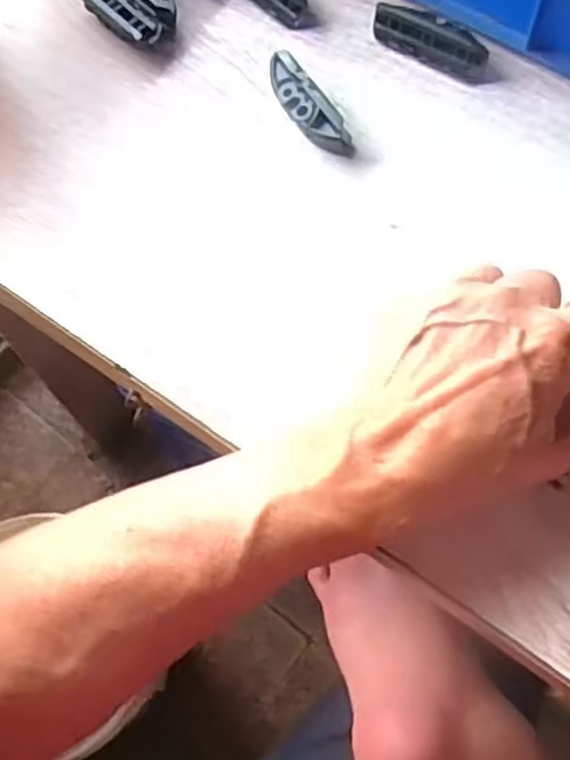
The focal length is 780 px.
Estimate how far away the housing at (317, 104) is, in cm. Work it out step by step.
Edges: (270, 59), (353, 157)
Real span ≈ 7.2 cm
Span in the image = √((353 - 270)² + (157 - 59)²) = 128 px
Distance = focal length × real span / span in the image = 780 × 7.2 / 128 = 43.9 cm
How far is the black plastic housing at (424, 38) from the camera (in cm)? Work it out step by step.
Edges: (374, 13), (488, 64)
Real span ≈ 7.2 cm
Span in the image = √((488 - 374)² + (64 - 13)²) = 125 px
Distance = focal length × real span / span in the image = 780 × 7.2 / 125 = 44.9 cm
